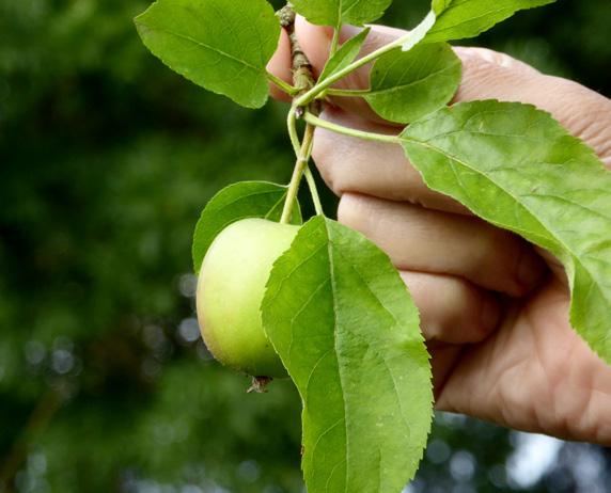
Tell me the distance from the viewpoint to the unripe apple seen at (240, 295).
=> About 31.0cm from the camera.
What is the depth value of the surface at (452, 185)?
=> Close to 31.4cm.
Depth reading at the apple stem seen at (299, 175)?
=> Around 33.1cm.
